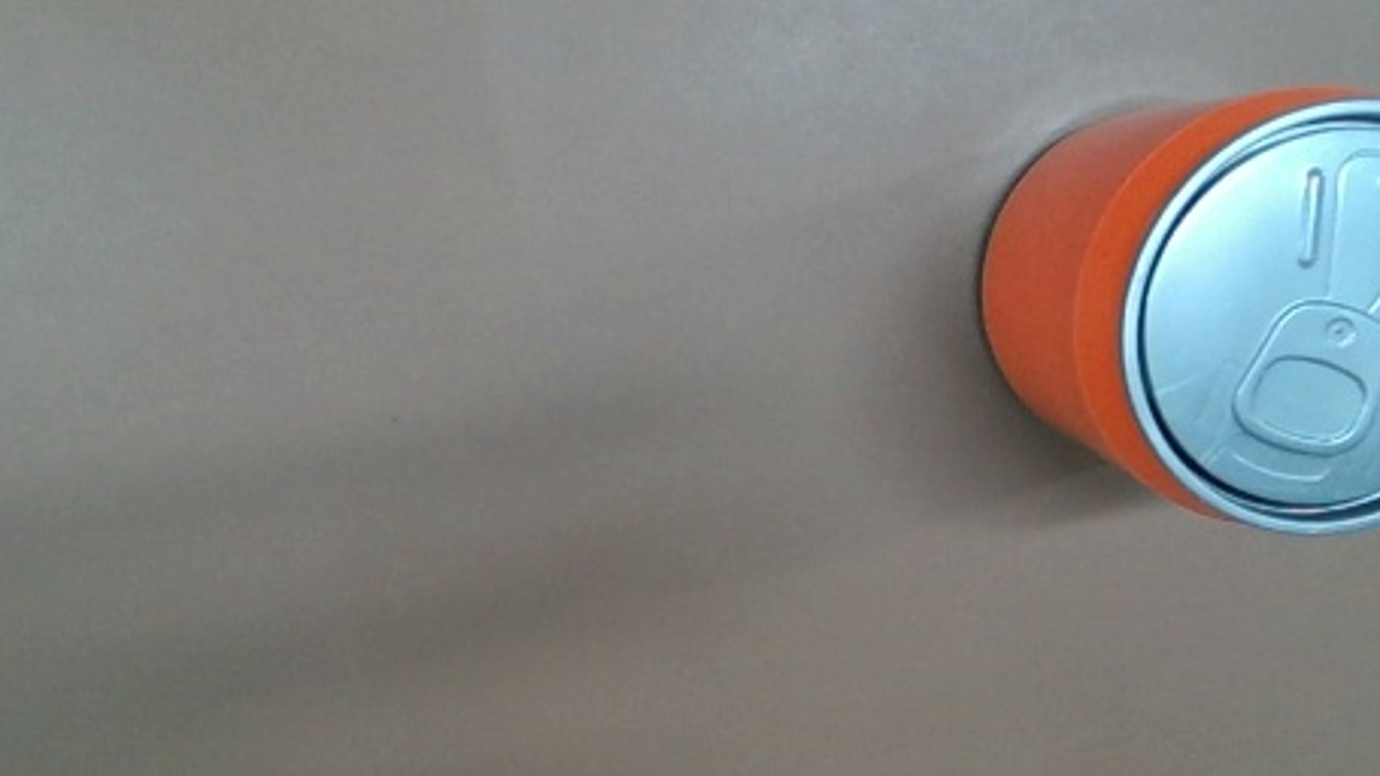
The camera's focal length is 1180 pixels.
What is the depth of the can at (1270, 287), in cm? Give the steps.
Real size ≈ 16.2 cm
Edge pixels: (1224, 517), (1310, 88)
Apparent size = √((1310 - 1224)² + (517 - 88)²) = 438 px
Depth = focal length · real size / apparent size = 1180 · 16.2 / 438 = 43.6 cm
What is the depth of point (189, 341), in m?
0.653
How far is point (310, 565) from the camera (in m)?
0.682
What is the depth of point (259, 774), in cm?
71.6
